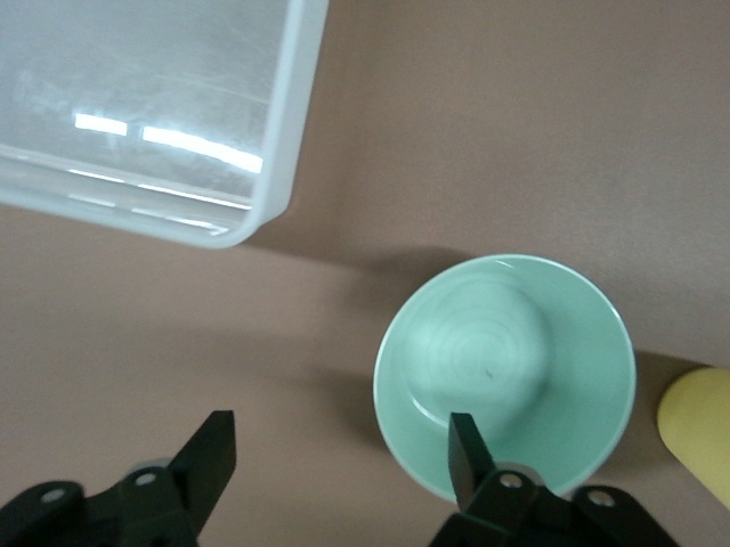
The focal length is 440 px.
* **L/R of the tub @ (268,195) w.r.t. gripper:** left
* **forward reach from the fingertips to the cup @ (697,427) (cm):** 5.4
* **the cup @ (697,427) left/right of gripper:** right
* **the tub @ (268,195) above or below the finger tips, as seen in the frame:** above
